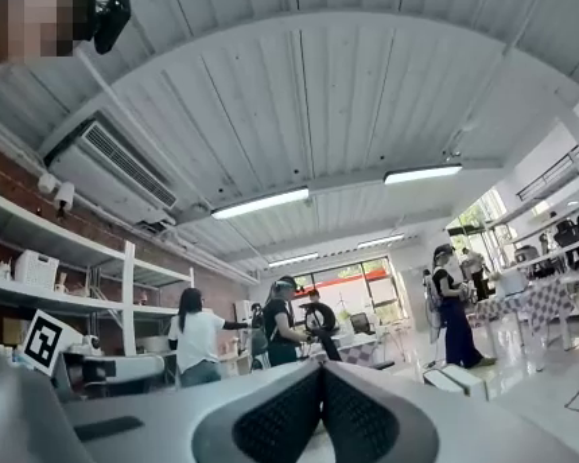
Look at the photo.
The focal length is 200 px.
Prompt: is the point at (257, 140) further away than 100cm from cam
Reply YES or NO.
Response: YES

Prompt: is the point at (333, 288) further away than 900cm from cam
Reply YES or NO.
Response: NO

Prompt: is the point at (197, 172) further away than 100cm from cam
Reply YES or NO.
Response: YES

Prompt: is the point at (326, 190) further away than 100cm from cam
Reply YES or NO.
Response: YES

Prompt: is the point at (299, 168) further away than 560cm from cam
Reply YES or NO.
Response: NO

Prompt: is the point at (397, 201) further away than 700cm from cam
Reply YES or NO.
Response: NO

